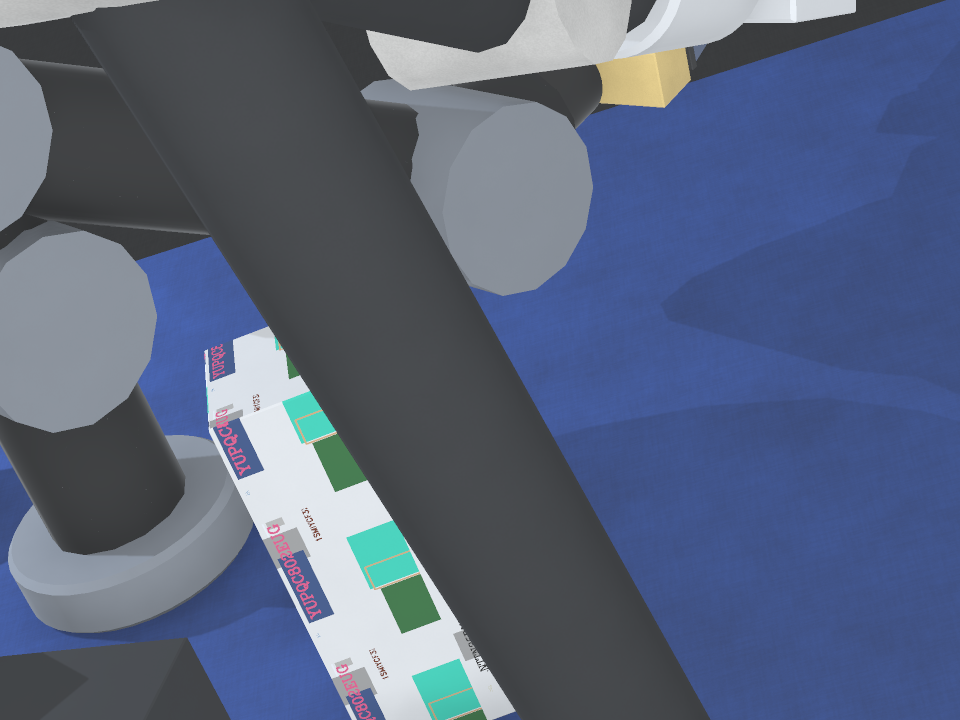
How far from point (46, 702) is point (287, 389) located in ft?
0.644

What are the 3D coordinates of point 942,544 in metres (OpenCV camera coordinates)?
(0.216, 0.086, 1.099)

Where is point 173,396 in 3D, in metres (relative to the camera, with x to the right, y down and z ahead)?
(-0.191, 0.023, 1.470)

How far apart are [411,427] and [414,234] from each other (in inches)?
2.30

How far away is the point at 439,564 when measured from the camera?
28.01 inches

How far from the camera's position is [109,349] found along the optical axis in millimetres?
1220

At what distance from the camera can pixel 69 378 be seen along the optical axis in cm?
120.8

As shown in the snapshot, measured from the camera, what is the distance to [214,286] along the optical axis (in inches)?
62.03

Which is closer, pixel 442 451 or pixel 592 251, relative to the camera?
pixel 442 451

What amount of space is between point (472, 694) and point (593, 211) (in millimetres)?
465

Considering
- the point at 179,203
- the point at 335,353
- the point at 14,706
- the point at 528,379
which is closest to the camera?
the point at 335,353

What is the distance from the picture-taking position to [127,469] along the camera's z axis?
126.3cm

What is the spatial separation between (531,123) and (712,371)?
168 mm

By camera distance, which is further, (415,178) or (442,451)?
(415,178)

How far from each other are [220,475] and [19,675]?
0.226m

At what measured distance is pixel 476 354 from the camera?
0.670 meters

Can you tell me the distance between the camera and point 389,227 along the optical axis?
0.633 metres

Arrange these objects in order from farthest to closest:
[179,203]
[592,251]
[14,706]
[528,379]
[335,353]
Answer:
[592,251]
[528,379]
[179,203]
[14,706]
[335,353]

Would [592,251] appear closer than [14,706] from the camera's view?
No

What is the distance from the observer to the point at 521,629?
725 mm

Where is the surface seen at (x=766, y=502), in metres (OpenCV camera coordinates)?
(0.142, 0.071, 1.172)

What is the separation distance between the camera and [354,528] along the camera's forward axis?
1.043 meters

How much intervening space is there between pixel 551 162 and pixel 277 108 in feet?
2.237
